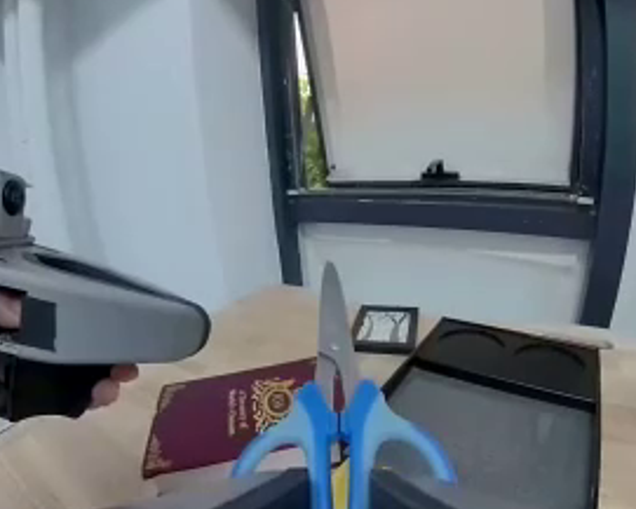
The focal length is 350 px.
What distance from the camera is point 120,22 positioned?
94.7cm

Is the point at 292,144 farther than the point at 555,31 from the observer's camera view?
Yes

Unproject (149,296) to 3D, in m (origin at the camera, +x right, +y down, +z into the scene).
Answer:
(-0.071, 0.016, 0.140)

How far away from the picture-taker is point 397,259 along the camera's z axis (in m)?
1.029

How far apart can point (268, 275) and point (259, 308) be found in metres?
0.393

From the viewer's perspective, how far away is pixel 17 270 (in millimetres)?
112

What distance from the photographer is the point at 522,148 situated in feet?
2.921

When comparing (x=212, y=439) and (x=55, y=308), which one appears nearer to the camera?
(x=55, y=308)

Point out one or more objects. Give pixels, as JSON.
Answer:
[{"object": "scissors", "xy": [329, 404]}]

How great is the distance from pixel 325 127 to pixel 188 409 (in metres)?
1.030

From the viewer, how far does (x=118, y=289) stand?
13.5 centimetres

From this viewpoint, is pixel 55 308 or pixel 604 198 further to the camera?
pixel 604 198

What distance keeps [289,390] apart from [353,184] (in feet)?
2.903

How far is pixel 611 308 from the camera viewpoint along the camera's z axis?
0.661 meters

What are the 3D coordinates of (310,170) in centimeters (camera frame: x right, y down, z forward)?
(-2.5, -28.3, 118.2)

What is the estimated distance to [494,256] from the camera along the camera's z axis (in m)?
0.878

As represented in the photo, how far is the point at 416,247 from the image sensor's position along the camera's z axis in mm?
988

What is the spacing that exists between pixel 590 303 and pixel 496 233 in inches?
11.47
